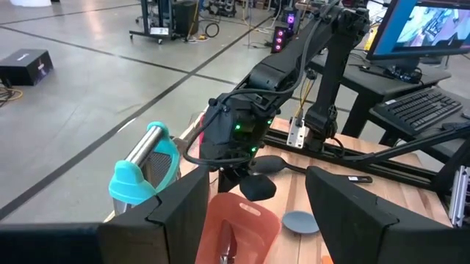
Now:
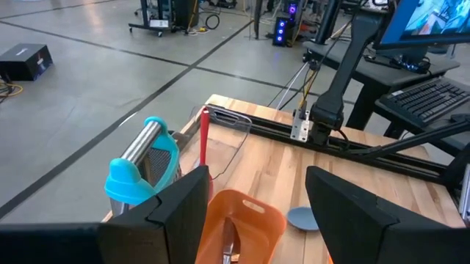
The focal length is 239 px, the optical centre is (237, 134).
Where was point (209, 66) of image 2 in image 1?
[208, 73]
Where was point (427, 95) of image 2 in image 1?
[419, 104]
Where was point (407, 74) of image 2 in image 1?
[400, 84]
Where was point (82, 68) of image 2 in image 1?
[82, 74]
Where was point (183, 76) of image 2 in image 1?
[182, 83]
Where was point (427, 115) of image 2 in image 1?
[418, 124]
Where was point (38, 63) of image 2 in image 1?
[39, 68]
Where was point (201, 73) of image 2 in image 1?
[200, 80]
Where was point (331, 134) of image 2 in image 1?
[326, 141]
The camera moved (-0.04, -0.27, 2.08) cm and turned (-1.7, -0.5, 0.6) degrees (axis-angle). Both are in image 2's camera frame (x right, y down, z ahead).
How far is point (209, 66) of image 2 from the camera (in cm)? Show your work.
Same point in image 1: (208, 73)
Lens distortion: small
Without the rotation = (208, 73) rotated by (1.7, 0.5, -0.6) degrees = (209, 66)
Parallax in x = 209 - 209 = 0 px, too small to triangulate
Estimated depth ~ 315.5 cm
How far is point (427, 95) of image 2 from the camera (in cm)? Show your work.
Same point in image 1: (419, 104)
Lens distortion: small
Without the rotation = (419, 104) rotated by (1.7, 0.5, -0.6) degrees = (423, 95)
Parallax in x = 423 - 427 = -4 px, too small to triangulate
Estimated depth ~ 87.4 cm
